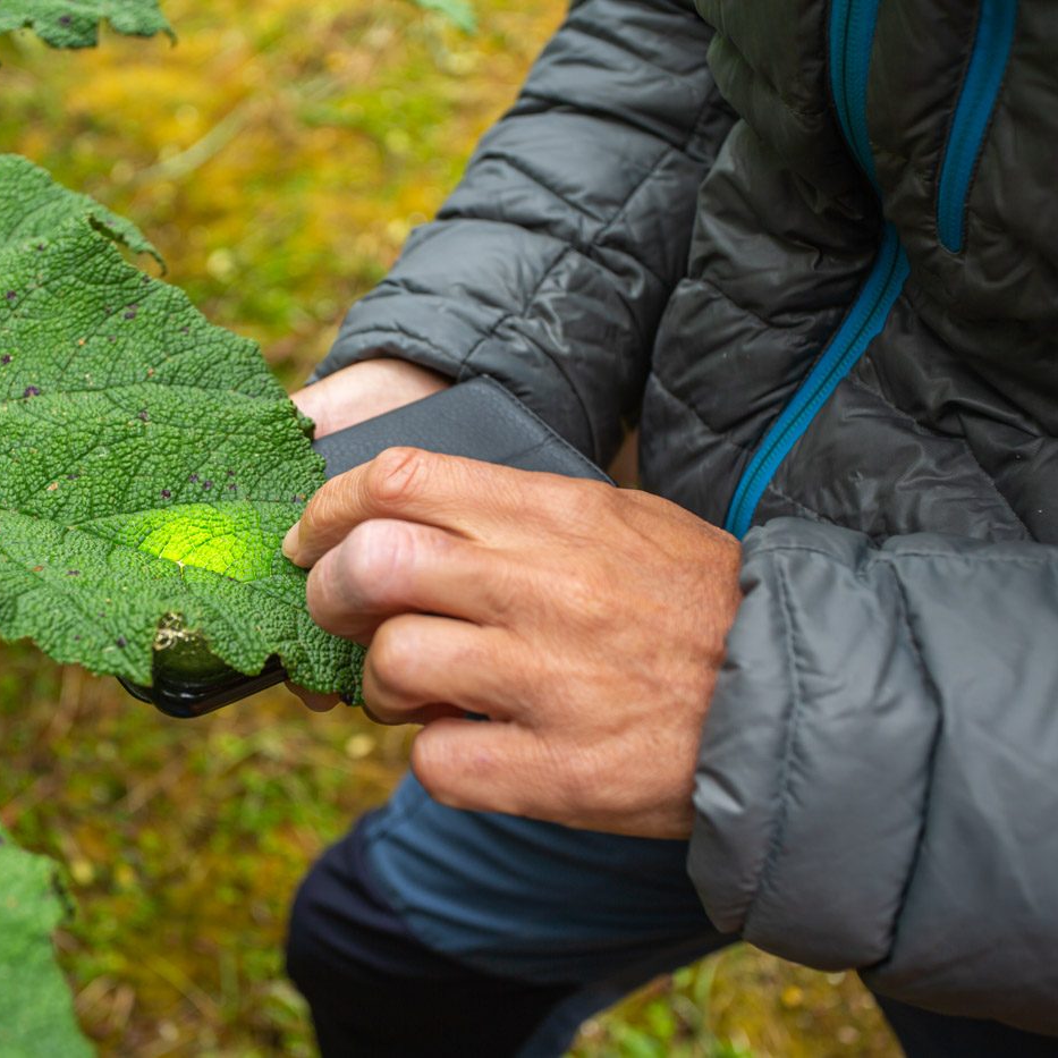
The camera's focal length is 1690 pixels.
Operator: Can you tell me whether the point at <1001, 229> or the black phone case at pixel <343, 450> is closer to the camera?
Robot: the point at <1001, 229>
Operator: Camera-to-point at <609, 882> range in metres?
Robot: about 0.519 meters
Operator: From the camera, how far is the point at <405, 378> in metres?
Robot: about 0.468 meters
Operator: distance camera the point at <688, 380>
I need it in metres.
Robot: about 0.457 meters
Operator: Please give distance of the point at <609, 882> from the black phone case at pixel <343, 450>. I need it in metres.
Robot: about 0.182 meters
